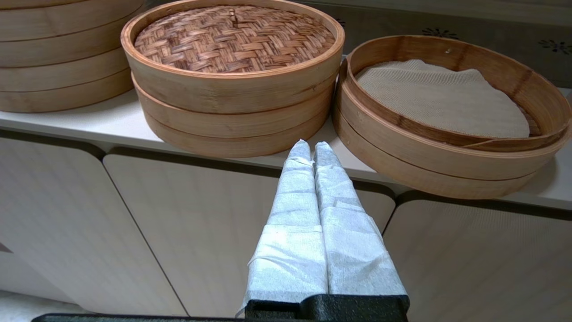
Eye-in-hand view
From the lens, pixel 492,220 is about 355 mm away.
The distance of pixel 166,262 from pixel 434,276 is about 539 mm.
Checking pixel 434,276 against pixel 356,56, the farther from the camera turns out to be pixel 434,276.
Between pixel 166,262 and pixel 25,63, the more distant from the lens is pixel 166,262.
